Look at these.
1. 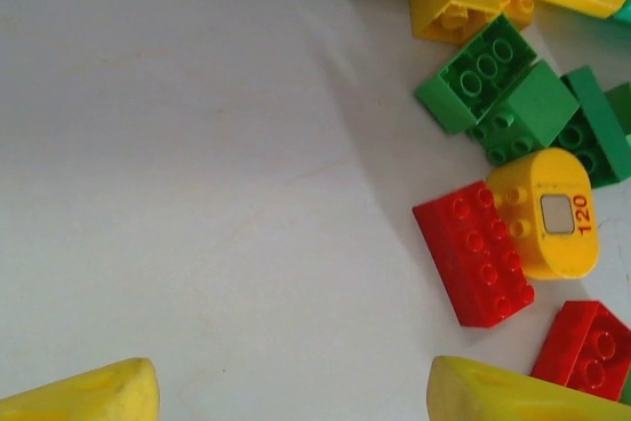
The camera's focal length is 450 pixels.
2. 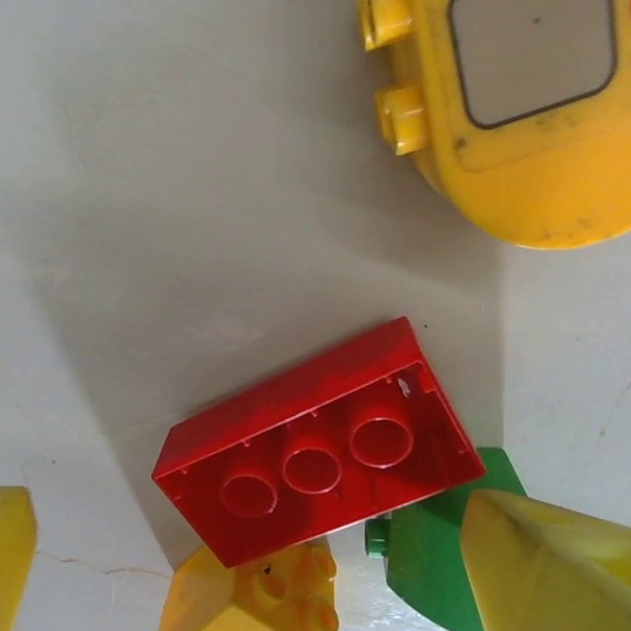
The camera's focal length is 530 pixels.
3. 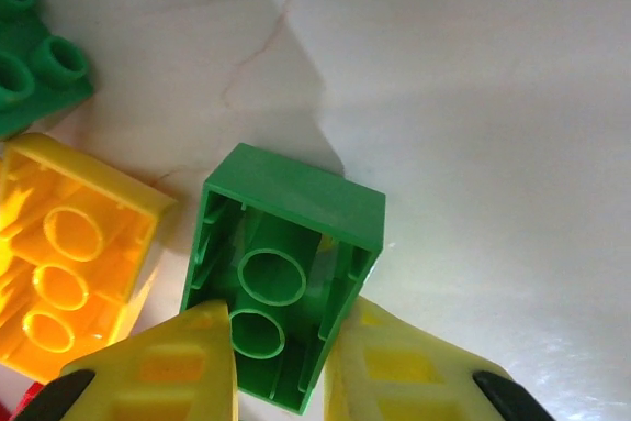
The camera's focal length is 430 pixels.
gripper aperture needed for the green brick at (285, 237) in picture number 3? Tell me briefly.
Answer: Roughly 30 mm.
